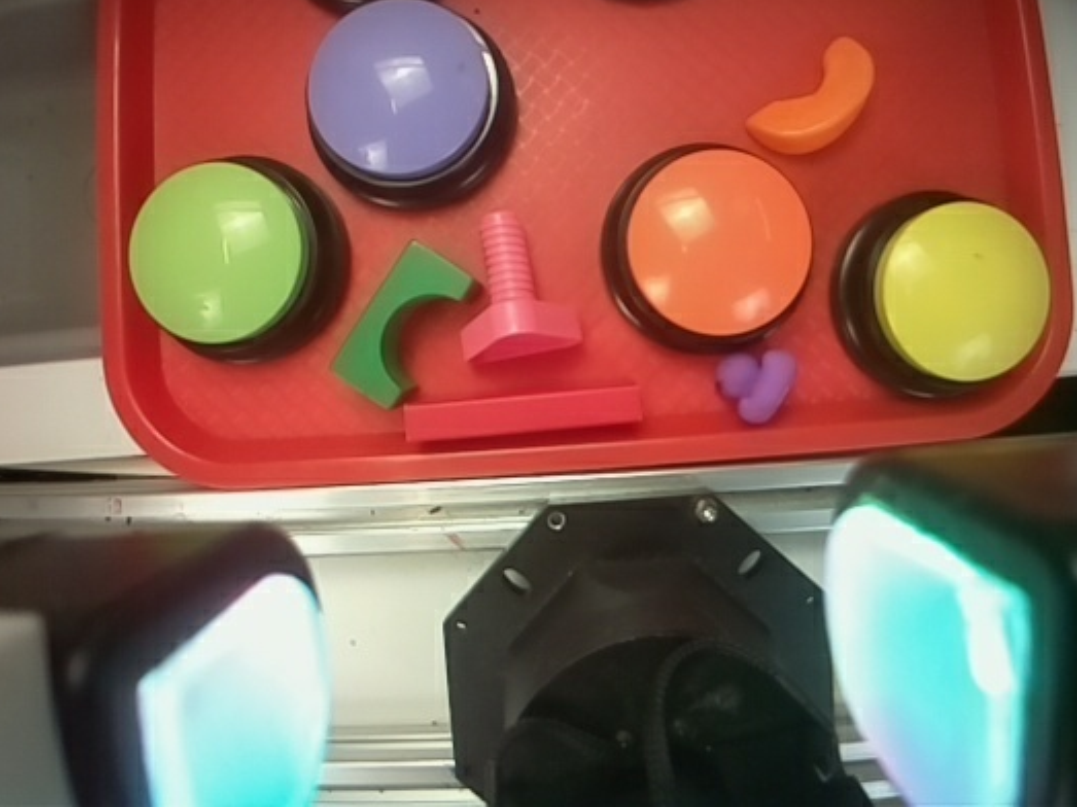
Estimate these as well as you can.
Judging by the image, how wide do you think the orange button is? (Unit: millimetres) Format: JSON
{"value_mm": 73}
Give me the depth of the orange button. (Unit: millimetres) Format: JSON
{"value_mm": 259}
